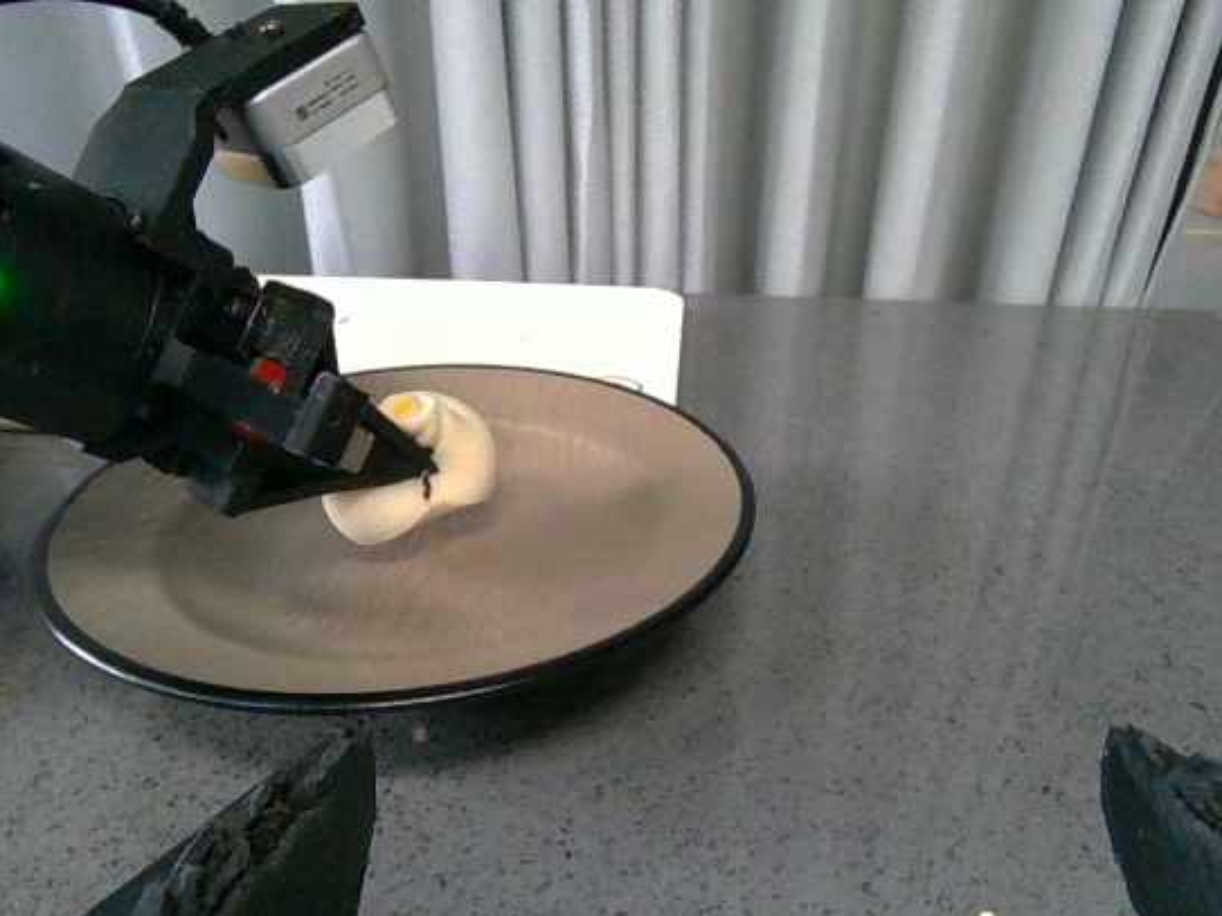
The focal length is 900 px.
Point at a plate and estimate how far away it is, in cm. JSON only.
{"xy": [617, 516], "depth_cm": 33.5}
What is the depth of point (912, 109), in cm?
65.4
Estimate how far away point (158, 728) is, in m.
0.273
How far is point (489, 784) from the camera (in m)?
0.253
